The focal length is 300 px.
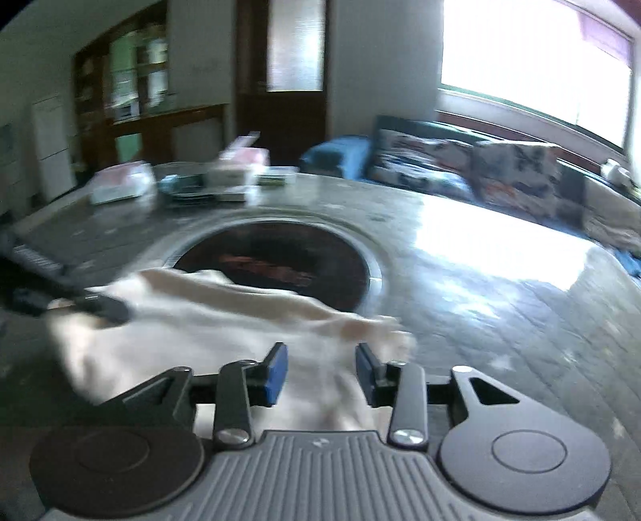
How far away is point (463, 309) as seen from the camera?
26.8 cm

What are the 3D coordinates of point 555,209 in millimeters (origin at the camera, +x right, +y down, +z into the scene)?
(1518, -439, 1445)

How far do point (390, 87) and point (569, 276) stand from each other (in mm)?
1963

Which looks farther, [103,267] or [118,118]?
[118,118]

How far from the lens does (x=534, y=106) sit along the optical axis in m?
1.864

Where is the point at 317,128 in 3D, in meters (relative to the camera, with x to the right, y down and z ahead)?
(-0.028, -1.225, 2.234)

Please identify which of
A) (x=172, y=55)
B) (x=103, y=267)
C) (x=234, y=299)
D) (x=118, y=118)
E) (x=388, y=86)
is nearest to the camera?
(x=234, y=299)

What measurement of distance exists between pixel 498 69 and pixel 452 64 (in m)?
0.443

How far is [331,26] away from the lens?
1599 millimetres

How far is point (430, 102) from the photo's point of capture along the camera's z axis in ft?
5.656

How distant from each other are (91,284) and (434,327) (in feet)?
1.246

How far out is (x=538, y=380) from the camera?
191 mm

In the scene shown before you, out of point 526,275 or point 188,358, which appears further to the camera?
point 526,275

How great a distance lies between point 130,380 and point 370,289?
0.761 feet

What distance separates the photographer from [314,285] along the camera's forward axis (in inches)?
11.95

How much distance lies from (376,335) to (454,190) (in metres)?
1.607

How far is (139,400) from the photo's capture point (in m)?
0.068

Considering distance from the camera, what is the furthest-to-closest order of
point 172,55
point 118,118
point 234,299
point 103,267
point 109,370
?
point 118,118, point 172,55, point 103,267, point 234,299, point 109,370

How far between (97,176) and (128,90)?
4.669 meters

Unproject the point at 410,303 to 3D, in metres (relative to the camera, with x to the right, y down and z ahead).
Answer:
(0.085, 0.025, 0.277)

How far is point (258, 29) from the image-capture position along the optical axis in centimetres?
192.2

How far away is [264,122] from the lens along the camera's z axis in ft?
7.823

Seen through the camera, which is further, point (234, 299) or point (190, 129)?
point (190, 129)
